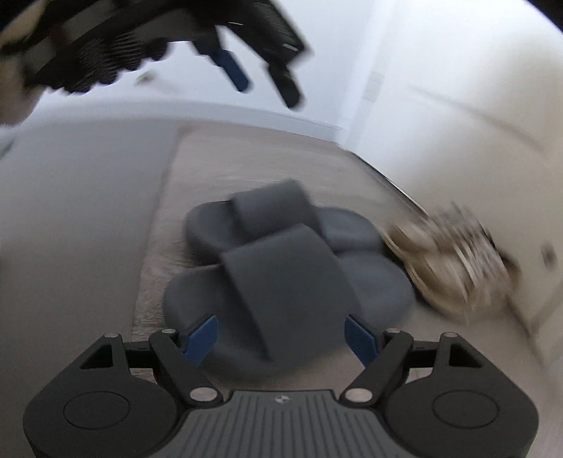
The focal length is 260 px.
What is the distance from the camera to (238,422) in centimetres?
4.6

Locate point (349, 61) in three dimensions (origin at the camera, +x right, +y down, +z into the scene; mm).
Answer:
(208, -615, 675)

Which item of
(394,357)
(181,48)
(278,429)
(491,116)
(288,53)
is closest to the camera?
(278,429)

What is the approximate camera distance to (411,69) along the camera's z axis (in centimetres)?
54.0

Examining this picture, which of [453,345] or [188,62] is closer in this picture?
[453,345]

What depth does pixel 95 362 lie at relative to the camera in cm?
6.3

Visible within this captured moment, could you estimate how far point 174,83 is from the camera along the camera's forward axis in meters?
0.609

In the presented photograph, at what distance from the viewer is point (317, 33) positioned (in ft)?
1.944

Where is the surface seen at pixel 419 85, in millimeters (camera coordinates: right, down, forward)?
(355, -439, 528)

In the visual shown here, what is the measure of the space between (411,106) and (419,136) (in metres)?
0.097

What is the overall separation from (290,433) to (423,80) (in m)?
0.766

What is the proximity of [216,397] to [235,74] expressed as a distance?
0.232 meters

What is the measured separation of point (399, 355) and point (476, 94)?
62.1 cm

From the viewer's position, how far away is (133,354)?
0.074 meters

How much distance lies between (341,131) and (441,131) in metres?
0.402

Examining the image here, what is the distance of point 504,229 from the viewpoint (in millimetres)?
371

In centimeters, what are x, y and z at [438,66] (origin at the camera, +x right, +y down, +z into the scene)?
(38.7, -46.6, 45.7)

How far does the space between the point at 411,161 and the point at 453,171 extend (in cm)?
13.2

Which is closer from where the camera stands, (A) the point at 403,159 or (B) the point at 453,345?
(B) the point at 453,345

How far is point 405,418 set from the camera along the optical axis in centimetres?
4.4

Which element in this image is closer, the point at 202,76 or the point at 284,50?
the point at 284,50

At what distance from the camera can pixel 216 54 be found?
0.165 metres

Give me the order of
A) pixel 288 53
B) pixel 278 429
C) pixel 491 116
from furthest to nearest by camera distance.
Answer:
pixel 491 116
pixel 288 53
pixel 278 429
